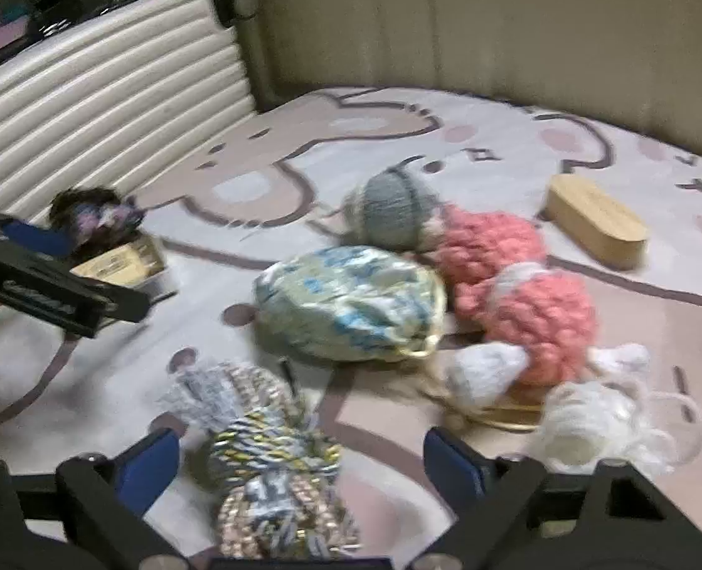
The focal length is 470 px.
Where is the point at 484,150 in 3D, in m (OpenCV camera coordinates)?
(0.125, -0.125, 0.410)

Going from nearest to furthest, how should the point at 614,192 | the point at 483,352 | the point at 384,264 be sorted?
the point at 483,352 → the point at 384,264 → the point at 614,192

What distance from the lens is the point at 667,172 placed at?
0.365m

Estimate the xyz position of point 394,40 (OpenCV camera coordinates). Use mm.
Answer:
(61, -309, 531)

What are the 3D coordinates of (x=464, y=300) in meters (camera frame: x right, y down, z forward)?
(0.057, 0.007, 0.231)

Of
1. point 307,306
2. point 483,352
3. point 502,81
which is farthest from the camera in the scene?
point 502,81

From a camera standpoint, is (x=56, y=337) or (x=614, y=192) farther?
(x=614, y=192)

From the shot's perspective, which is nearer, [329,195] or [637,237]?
[637,237]

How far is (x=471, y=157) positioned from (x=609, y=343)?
0.750 ft

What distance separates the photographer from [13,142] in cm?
33.8

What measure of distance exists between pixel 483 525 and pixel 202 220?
1.139 ft

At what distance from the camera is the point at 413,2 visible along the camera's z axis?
1.579 feet

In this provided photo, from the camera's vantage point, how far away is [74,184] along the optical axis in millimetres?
411

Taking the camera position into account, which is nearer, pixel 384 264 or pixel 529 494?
pixel 529 494

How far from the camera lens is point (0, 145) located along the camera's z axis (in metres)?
0.327

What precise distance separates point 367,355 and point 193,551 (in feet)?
0.374

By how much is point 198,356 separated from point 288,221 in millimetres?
140

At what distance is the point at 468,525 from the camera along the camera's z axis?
6.6 centimetres

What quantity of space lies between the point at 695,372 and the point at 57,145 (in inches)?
21.31

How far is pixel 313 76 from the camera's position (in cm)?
62.9

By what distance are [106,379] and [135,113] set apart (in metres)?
0.335

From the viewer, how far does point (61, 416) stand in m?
0.212

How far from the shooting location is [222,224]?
1.168 ft
